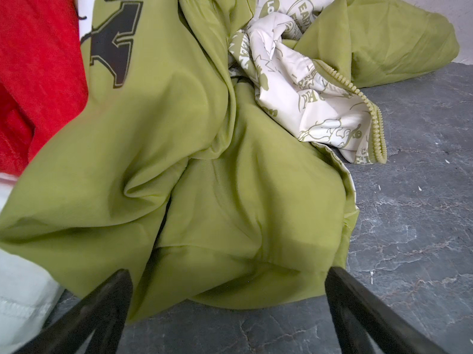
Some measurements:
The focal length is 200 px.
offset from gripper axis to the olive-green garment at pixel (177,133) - 28 mm left, 54 mm up
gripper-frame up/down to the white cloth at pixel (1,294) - 21 mm down
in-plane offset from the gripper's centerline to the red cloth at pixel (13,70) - 122 mm left, 84 mm up
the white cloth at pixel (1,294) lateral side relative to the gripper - left
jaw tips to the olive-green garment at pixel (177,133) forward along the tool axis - 49 mm
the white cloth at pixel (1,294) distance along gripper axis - 11 mm
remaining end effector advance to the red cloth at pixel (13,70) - 66 mm
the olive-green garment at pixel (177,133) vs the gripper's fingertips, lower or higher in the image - higher
